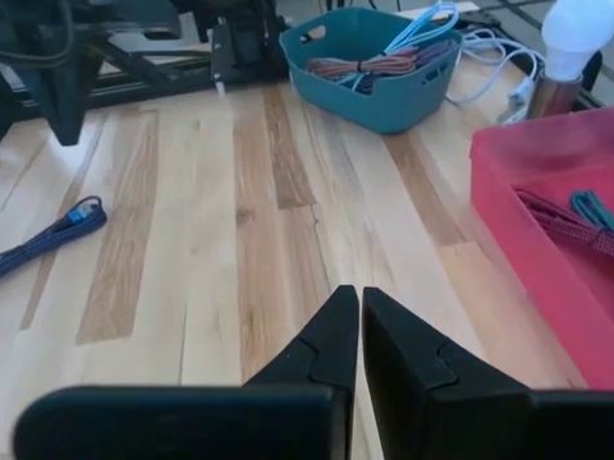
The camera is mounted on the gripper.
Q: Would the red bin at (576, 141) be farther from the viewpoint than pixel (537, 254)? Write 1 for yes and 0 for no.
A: 1
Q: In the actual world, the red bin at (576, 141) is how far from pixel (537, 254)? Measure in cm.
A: The distance of the red bin at (576, 141) from pixel (537, 254) is about 17.0 centimetres.
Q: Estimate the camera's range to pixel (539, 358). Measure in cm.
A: In this image, the depth of pixel (539, 358) is roughly 28.6 centimetres.
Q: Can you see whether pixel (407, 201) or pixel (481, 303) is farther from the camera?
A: Of the pair pixel (407, 201) and pixel (481, 303), the one farther out is pixel (407, 201).
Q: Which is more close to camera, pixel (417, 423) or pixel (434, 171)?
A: Of pixel (417, 423) and pixel (434, 171), the shallower in depth is pixel (417, 423).
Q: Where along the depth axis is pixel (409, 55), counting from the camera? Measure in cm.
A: The scene depth at pixel (409, 55) is 48.7 centimetres.
